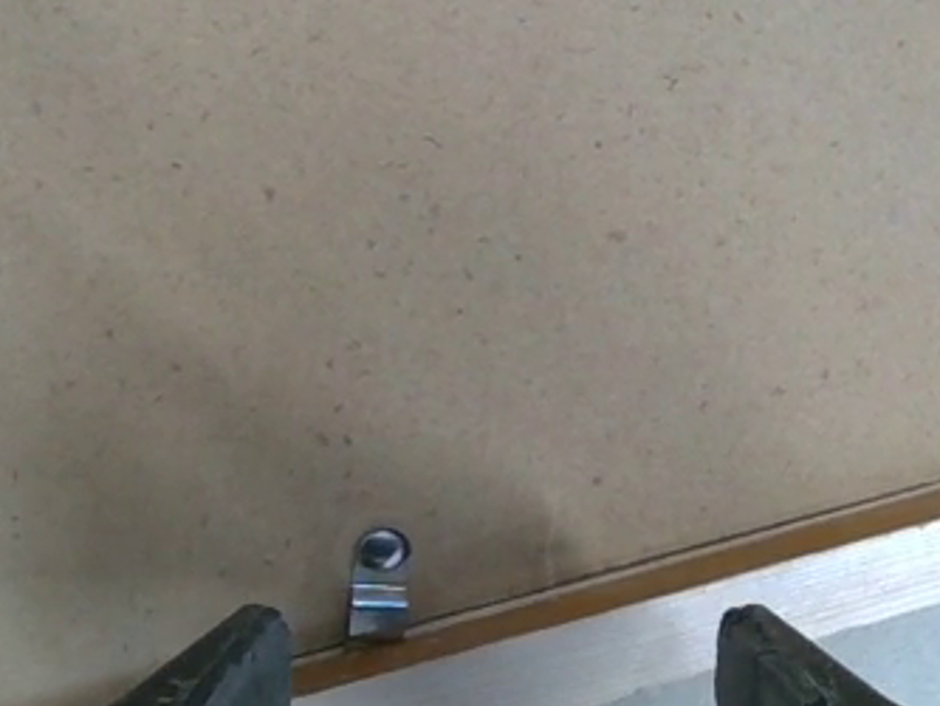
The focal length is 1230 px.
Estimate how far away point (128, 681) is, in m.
0.168
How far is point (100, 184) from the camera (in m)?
0.145
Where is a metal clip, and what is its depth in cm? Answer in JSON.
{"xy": [382, 554], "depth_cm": 17.2}
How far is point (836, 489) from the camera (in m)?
0.190
